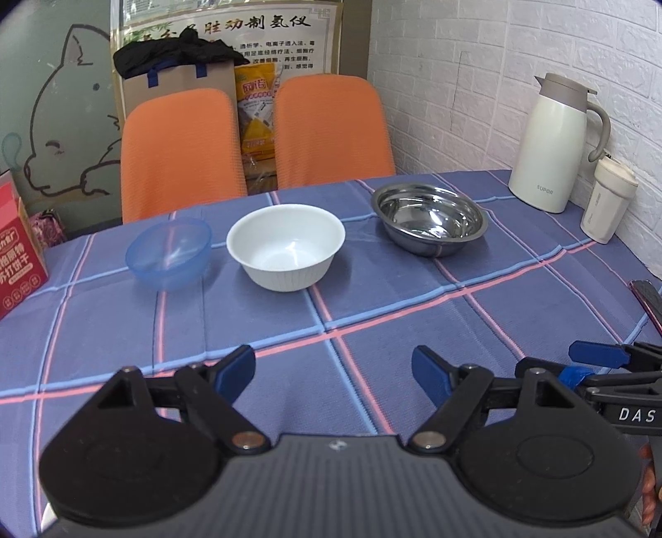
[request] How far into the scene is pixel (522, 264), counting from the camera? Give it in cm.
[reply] Close to 34.9 centimeters.
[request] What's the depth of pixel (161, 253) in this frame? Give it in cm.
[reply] Pixel (161, 253) sits about 32.4 centimeters away.
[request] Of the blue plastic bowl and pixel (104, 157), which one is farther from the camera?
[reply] Pixel (104, 157), by depth.
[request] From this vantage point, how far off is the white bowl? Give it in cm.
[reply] About 33.7 centimeters from the camera.
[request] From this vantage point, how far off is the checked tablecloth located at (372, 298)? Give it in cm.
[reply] Around 29.6 centimeters.
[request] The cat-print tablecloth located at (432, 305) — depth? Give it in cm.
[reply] No cat-print tablecloth in view, so I can't say.
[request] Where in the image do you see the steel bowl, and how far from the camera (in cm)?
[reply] (429, 219), 38.3 centimeters
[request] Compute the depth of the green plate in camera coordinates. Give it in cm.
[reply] There isn't a green plate in this view.
